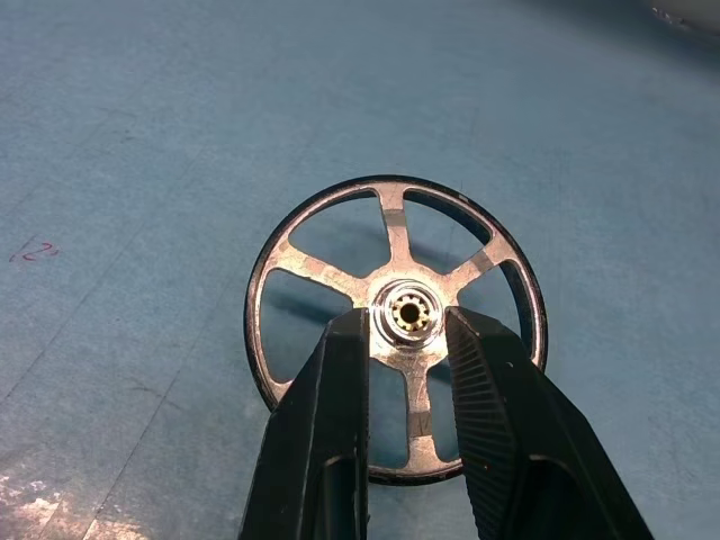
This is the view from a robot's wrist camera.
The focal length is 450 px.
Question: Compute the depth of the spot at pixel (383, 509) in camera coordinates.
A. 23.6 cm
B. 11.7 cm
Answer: B. 11.7 cm

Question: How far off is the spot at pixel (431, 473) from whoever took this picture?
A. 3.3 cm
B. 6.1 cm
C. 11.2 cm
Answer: C. 11.2 cm

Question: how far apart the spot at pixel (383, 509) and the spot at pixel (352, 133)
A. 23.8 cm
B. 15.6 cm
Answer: B. 15.6 cm

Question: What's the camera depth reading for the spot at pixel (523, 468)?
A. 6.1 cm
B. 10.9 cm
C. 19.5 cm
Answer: A. 6.1 cm

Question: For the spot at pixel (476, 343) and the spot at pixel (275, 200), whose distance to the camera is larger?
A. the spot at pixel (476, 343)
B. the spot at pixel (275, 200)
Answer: B. the spot at pixel (275, 200)

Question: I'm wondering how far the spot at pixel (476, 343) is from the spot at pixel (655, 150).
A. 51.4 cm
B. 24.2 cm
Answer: B. 24.2 cm

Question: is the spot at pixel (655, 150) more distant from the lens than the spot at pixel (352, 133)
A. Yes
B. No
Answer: A. Yes

